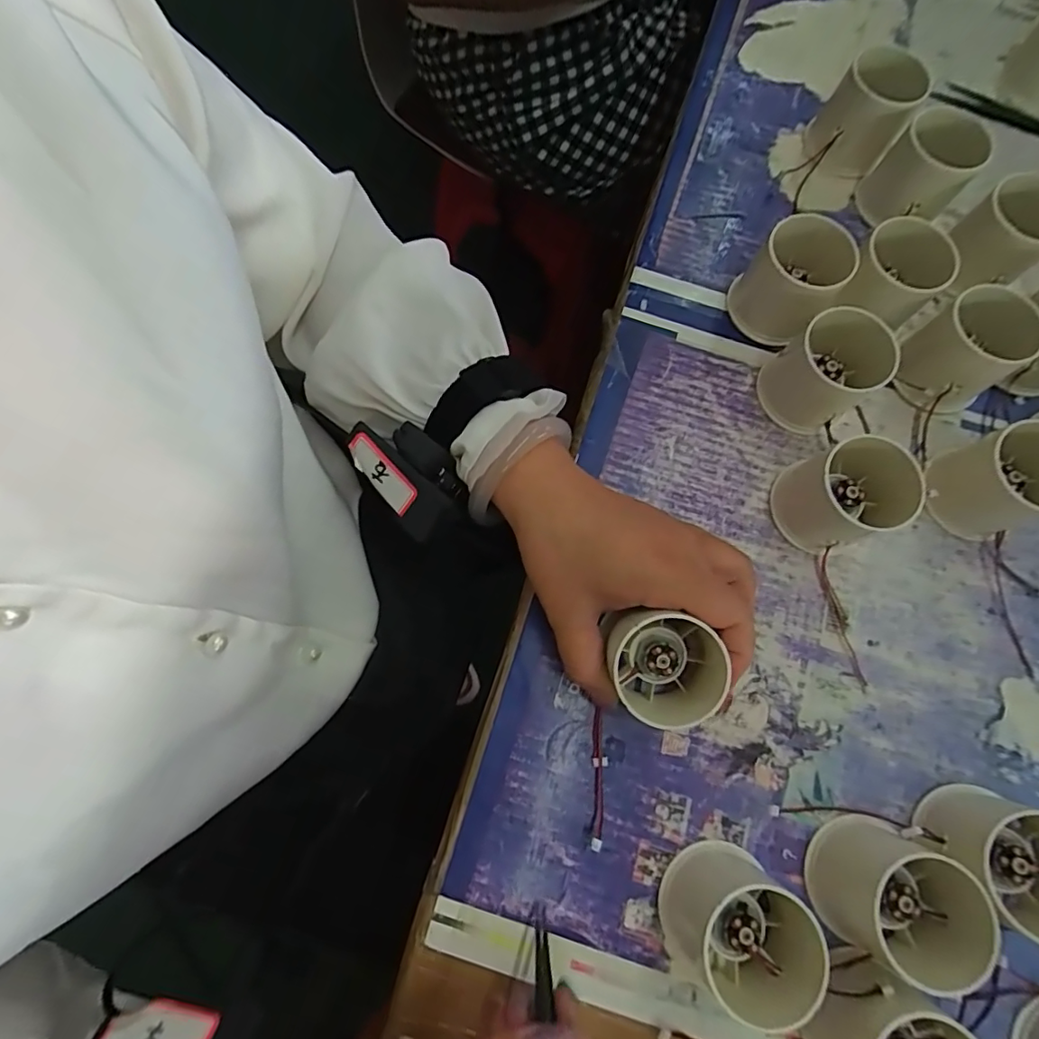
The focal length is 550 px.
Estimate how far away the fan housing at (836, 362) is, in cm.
31.4
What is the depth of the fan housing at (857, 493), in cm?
29.6
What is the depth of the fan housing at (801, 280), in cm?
32.6
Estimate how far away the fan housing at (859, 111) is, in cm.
36.4
